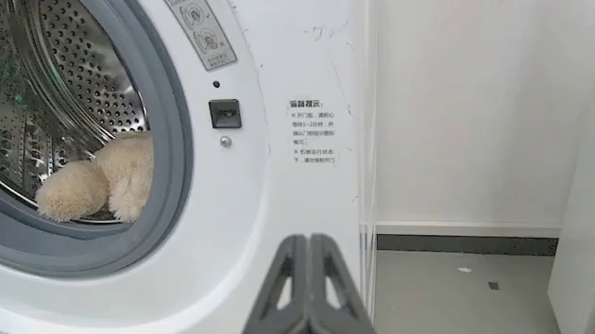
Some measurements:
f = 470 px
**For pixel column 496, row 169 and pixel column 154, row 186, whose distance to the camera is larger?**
pixel column 496, row 169

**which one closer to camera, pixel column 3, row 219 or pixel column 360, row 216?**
pixel column 360, row 216

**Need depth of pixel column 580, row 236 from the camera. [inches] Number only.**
24.9

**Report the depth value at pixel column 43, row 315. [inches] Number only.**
19.5

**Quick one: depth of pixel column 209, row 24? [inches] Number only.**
12.9

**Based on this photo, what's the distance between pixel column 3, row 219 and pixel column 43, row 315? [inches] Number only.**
4.5

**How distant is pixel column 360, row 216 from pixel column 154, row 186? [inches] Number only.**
6.8

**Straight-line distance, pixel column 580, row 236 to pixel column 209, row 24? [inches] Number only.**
22.8

